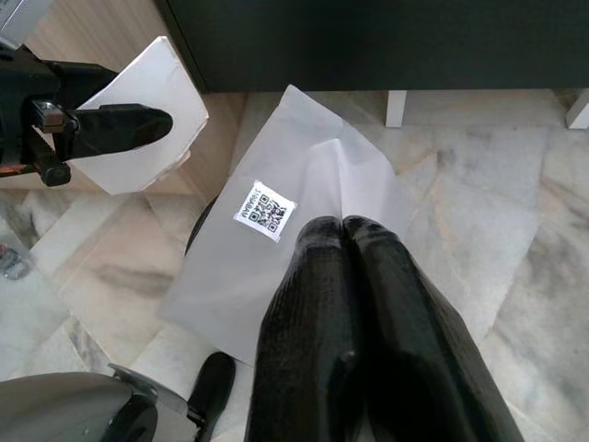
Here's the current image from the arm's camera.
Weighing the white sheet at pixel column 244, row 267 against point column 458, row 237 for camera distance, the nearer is the white sheet at pixel column 244, row 267.
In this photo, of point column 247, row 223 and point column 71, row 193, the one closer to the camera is point column 247, row 223.
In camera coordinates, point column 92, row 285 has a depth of 0.840 m.
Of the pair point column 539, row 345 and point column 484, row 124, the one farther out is point column 484, row 124.
